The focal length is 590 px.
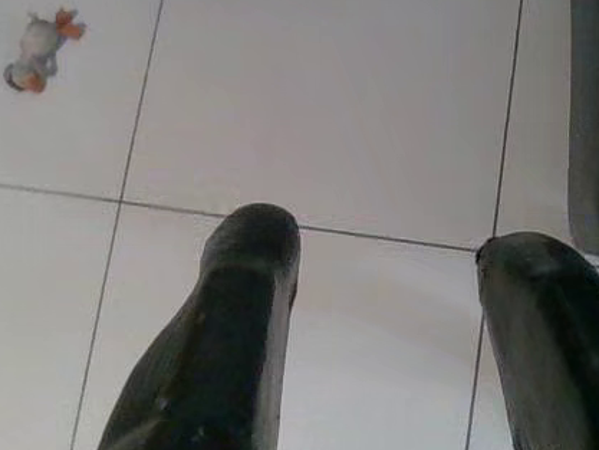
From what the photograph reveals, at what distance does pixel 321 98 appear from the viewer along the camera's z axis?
826 millimetres

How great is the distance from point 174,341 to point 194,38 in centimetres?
90.2

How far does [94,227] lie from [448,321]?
552 mm

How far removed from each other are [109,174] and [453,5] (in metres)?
0.573

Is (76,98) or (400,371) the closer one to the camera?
(400,371)

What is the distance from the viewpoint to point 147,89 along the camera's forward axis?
92.3 cm

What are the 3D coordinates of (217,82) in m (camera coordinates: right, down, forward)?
(-0.123, -0.215, 0.882)

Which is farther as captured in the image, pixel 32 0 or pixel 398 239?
pixel 32 0

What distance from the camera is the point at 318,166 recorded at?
2.673 feet

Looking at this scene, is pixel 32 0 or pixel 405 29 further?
pixel 32 0

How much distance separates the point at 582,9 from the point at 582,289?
432 mm

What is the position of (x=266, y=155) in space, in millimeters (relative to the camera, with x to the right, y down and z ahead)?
(-47, -99, 842)

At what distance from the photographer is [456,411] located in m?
0.701

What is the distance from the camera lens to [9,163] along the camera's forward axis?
3.271 feet

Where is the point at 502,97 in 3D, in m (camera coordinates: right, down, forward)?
(0.265, -0.168, 0.745)

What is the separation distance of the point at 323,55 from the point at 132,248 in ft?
1.320

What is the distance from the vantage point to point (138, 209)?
0.900m

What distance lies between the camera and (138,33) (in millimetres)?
941

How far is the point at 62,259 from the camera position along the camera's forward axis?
0.936 m

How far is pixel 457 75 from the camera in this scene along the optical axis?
2.521 feet

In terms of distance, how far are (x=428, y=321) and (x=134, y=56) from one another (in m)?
0.612
